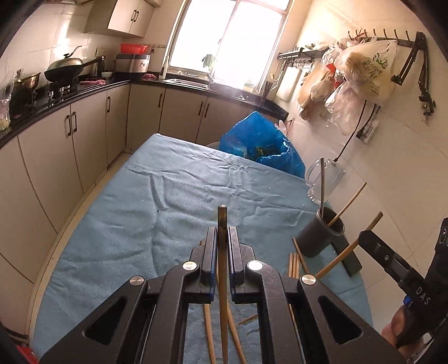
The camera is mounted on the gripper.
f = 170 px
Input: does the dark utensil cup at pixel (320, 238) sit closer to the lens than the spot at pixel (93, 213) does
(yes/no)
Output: no
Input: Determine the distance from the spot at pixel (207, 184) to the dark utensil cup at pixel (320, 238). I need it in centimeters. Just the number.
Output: 30.6
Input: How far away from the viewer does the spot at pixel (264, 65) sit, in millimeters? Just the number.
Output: 1599
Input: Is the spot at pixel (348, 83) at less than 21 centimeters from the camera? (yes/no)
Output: no
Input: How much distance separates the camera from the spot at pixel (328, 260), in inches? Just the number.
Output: 14.1
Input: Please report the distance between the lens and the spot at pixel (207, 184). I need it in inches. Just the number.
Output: 17.6
